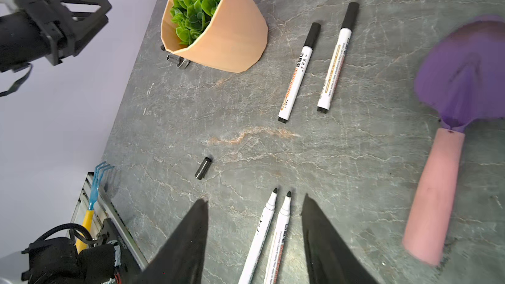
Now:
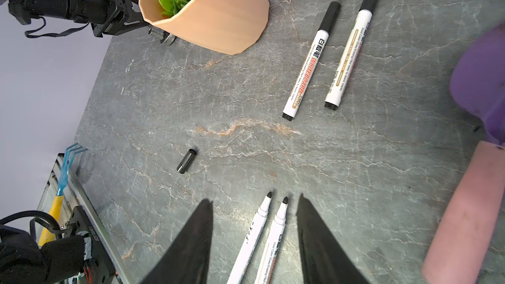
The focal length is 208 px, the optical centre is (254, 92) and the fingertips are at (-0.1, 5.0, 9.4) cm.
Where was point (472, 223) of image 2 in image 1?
[434, 195]
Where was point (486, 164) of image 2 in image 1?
[442, 146]
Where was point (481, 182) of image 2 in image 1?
[439, 160]
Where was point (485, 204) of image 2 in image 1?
[443, 178]
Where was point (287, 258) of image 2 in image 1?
[293, 245]
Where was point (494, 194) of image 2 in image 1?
[449, 169]
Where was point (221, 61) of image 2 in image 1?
[229, 79]
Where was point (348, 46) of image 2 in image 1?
[333, 58]
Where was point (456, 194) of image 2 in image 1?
[423, 173]
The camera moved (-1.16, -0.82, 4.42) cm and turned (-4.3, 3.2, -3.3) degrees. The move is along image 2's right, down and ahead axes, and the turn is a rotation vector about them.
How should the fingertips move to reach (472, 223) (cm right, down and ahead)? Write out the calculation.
Match in image 1: (434, 195)
Lens distortion: small
Corrected for the turn = (434, 195) rotated by (4.3, -3.2, 3.3) degrees = (404, 181)
Parallax in x = 404 − 472 = -68 px
Pixels from centre = 404 − 254 = 150 px
Depth = (focal length × move right − pixels from centre × move ahead) / parallax = (208 × (-1.16) − 150 × 4.42) / (-68) = (-241.28 − 663) / (-68) = -904.28 / (-68) = 13.3 cm
Right of the camera ≈ 14.0 cm
Down from the camera ≈ 7.9 cm
Offset = (right, down, depth) − fingertips = (14.0, 7.9, 13.3) − (-0.1, 5.0, 9.4) = (14.1, 2.9, 3.9) cm
If I closed now, would that point be between the fingertips? no
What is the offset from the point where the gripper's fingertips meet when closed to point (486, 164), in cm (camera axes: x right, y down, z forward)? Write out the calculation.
Match in image 1: (442, 146)
Lens distortion: small
Corrected for the turn = (442, 146) rotated by (4.3, -3.2, 3.3) degrees = (416, 137)
Parallax in x = 416 − 486 = -70 px
Pixels from centre = 416 − 254 = 162 px
Depth = (focal length × move right − pixels from centre × move ahead) / parallax = (208 × (-1.16) − 162 × 4.42) / (-70) = (-241.28 − 716.04) / (-70) = -957.32 / (-70) = 13.7 cm
Right of the camera ≈ 15.3 cm
Down from the camera ≈ 4.5 cm
Offset = (right, down, depth) − fingertips = (15.3, 4.5, 13.7) − (-0.1, 5.0, 9.4) = (15.4, -0.5, 4.3) cm
If I closed now, would that point be between the fingertips? no
